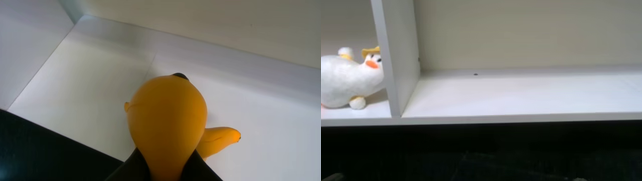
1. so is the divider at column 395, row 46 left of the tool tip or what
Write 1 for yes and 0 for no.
1
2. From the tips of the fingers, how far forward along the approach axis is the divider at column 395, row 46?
around 0.238 meters
